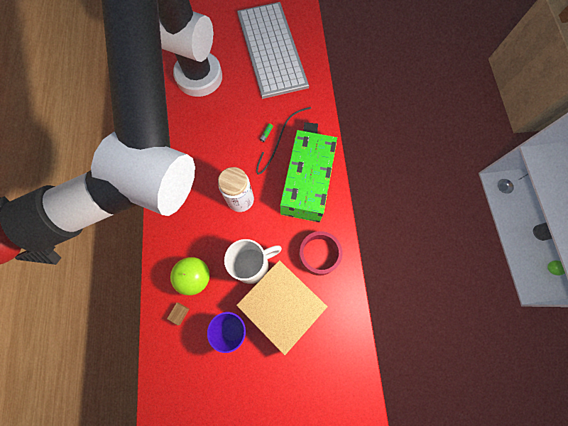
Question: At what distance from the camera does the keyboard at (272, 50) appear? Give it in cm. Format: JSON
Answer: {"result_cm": 85.6}

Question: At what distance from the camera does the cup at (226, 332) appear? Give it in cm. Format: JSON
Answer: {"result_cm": 66.5}

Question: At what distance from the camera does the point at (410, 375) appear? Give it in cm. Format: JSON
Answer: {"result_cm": 132.9}

